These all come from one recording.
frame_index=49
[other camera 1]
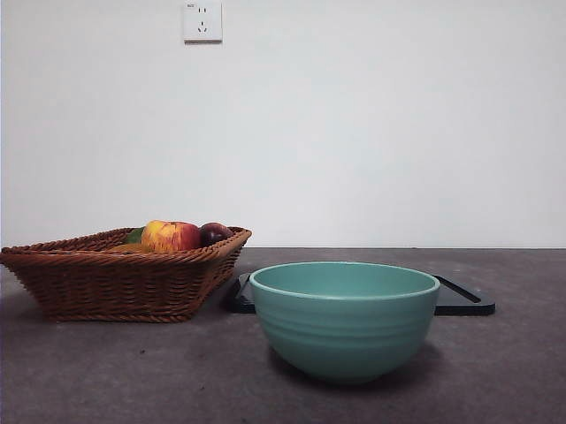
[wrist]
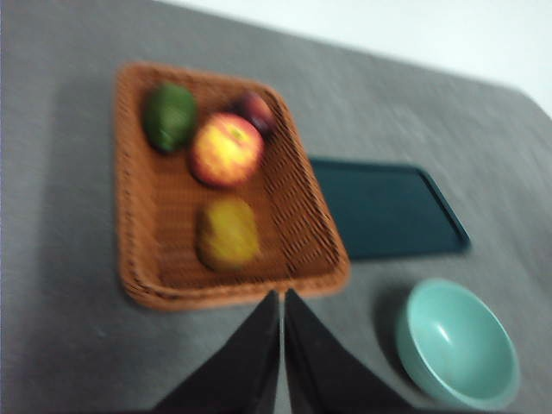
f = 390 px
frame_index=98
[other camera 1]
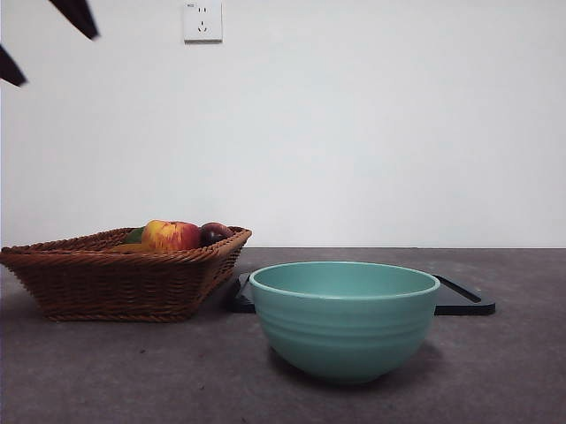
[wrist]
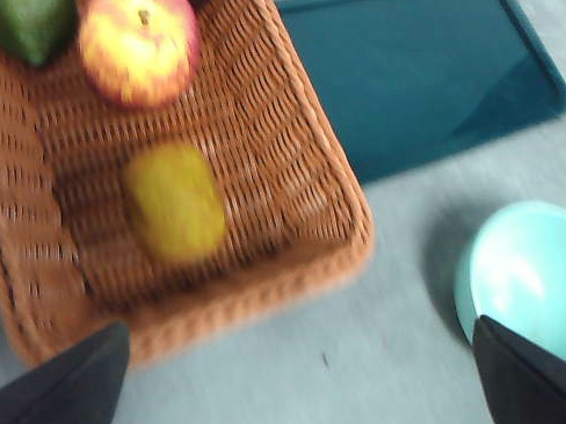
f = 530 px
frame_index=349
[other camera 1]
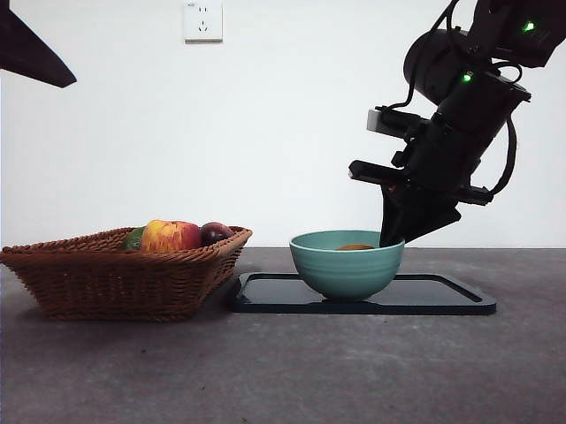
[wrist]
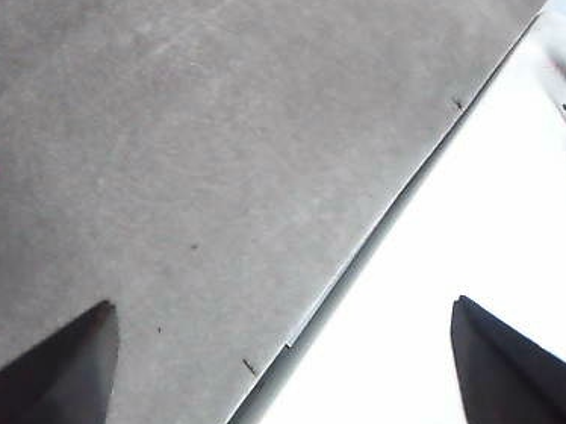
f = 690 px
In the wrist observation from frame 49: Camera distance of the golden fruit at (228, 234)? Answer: 34.0 centimeters
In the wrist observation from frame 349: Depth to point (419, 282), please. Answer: 38.2 centimeters
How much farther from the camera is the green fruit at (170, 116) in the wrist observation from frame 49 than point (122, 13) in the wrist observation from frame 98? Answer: 10.3 centimeters
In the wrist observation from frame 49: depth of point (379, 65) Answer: 82.9 centimeters
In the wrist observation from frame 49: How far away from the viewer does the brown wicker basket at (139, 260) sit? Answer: 28.8 centimeters
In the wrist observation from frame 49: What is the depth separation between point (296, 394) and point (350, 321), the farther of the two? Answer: 30.0 centimeters
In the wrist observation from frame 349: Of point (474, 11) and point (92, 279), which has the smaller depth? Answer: Point (92, 279)
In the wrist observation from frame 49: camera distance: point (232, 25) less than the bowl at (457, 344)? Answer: No
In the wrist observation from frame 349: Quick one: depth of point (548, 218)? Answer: 44.4 centimeters
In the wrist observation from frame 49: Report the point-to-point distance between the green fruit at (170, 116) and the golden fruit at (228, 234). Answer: 14.5 centimeters
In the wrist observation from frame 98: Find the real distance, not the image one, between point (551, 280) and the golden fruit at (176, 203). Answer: 28.4 centimeters
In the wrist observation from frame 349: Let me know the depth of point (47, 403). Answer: 9.5 centimeters
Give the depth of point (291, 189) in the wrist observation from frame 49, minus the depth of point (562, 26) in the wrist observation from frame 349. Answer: -8.1 centimeters
